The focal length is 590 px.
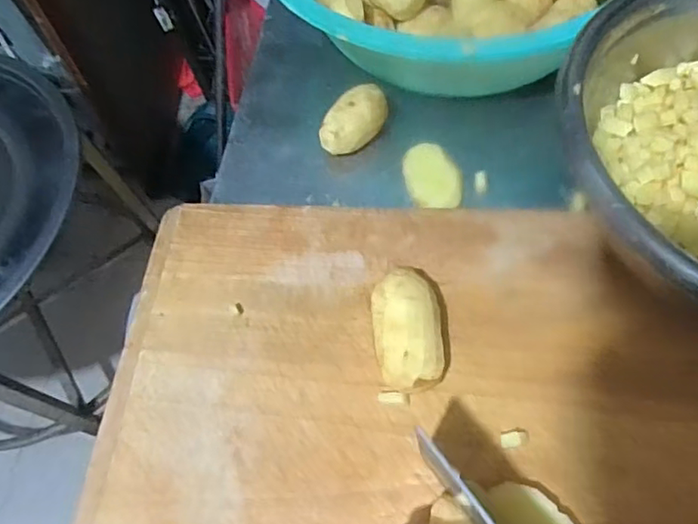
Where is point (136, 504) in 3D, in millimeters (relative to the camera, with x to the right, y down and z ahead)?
(-141, 162, 413)

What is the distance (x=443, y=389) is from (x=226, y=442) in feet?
0.524

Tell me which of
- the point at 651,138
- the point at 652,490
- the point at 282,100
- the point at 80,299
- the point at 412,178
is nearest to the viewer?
the point at 652,490

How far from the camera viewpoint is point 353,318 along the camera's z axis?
18.19 inches

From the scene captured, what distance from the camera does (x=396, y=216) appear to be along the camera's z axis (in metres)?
0.502

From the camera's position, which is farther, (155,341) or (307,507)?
(155,341)

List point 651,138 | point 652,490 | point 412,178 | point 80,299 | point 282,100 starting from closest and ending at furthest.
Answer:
point 652,490 → point 651,138 → point 412,178 → point 282,100 → point 80,299

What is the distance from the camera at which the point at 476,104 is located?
0.571 meters

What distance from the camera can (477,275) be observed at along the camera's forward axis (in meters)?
0.470

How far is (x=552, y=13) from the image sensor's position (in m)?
0.562

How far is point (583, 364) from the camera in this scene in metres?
0.421

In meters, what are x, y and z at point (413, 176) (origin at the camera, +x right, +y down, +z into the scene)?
(0.060, -0.079, 0.537)

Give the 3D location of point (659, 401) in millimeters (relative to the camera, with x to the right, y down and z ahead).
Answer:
(218, 97, 400)

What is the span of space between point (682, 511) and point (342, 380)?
241 millimetres

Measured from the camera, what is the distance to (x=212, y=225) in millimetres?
516

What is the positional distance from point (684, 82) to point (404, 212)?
262 mm

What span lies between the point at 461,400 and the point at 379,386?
61 millimetres

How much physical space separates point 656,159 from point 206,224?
374mm

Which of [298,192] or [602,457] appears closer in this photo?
[602,457]

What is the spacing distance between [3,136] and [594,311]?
3.013ft

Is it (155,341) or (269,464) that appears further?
(155,341)

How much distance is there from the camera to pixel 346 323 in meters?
0.461

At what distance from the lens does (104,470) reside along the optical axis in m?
0.432
